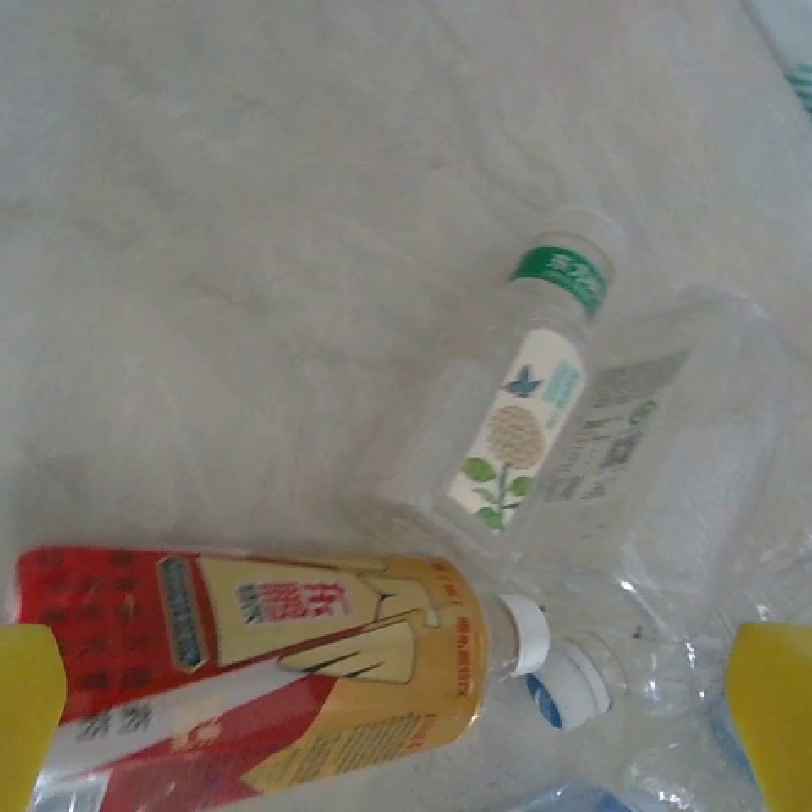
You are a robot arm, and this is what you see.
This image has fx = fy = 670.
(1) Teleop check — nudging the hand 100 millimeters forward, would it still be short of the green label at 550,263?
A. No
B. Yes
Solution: B.
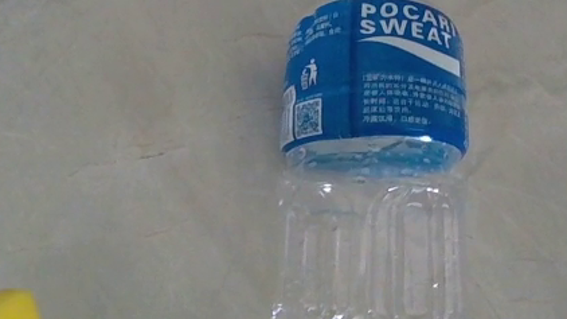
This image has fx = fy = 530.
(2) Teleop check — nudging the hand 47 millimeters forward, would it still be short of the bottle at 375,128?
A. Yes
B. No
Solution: A.
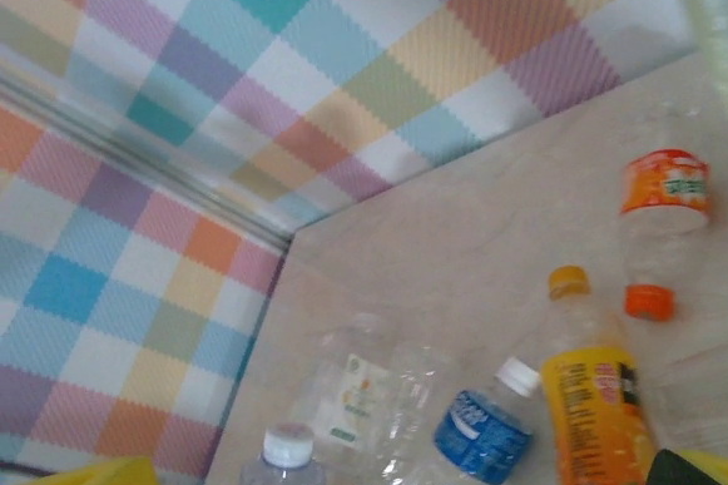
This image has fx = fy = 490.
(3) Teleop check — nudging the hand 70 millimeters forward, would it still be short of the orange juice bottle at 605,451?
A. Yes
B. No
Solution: A.
